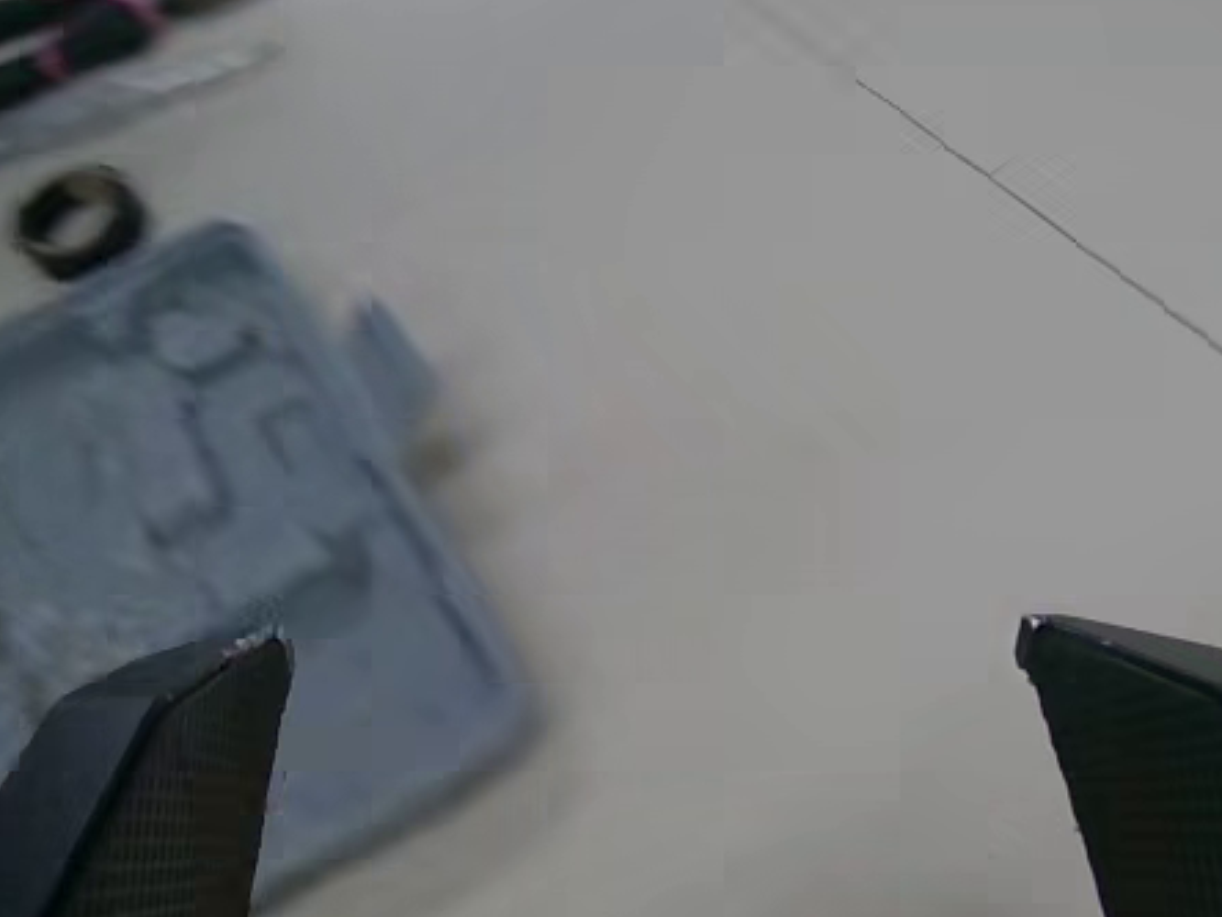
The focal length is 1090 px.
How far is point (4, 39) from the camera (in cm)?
45.1
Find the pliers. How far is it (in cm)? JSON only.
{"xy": [111, 15], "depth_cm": 42.5}
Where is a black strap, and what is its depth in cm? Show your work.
Position in the image: (86, 191)
Opposite edges: (23, 251), (133, 193)
Span in the image = √((133 − 23)² + (251 − 193)²) = 124 px
Actual span ≈ 4.2 cm
Depth = focal length × actual span ÷ span in the image = 1090 × 4.2 ÷ 124 = 36.9 cm
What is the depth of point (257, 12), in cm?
44.5
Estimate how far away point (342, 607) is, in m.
0.267
